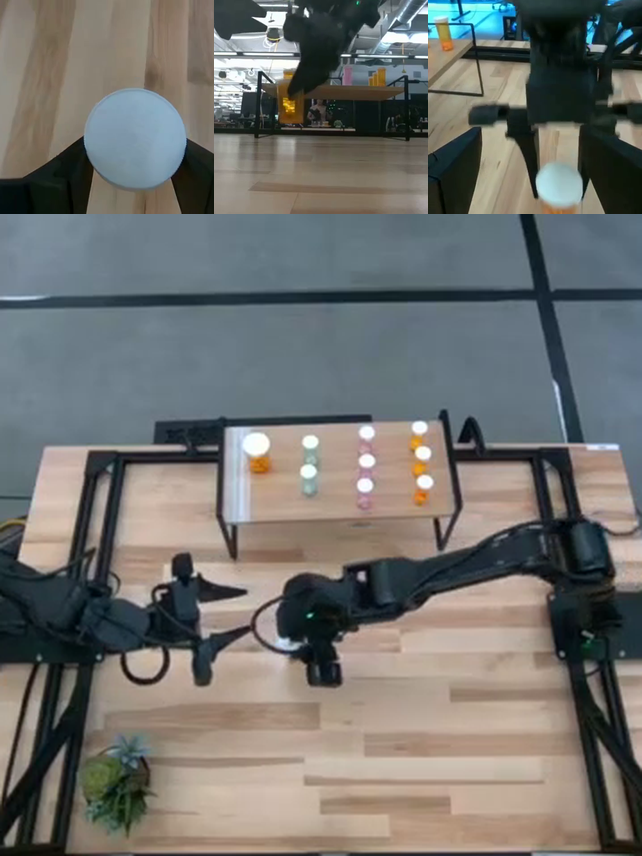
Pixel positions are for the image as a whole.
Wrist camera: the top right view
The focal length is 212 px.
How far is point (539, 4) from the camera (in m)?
0.120
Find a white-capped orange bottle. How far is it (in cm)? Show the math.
Position in the image: (558, 188)
Opposite edges: (536, 188), (582, 188)
Size in pixels = 582 - 536 = 46 px
Physical size ≈ 4.4 cm
Distance = focal length * physical size / size in pixels = 212 * 4.4 / 46 = 20.3 cm
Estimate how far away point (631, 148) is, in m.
0.077
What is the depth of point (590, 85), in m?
0.140
